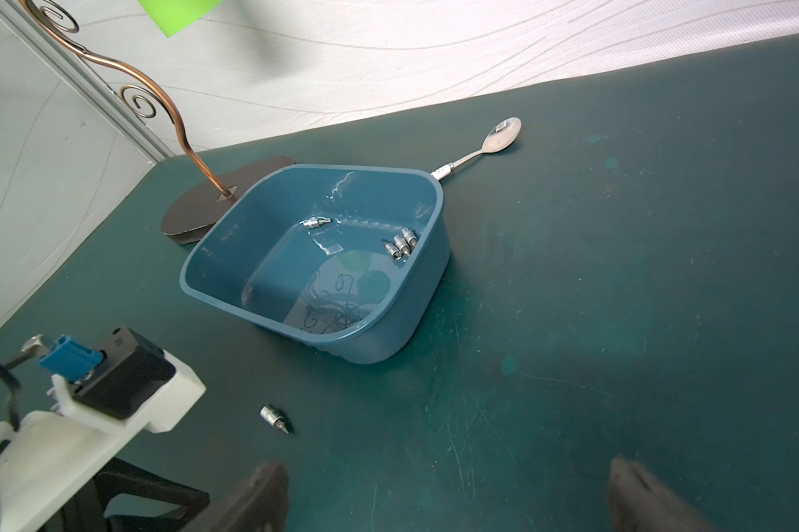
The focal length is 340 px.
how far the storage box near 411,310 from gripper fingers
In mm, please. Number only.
178
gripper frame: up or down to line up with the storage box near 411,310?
down
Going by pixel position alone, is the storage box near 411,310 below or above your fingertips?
above
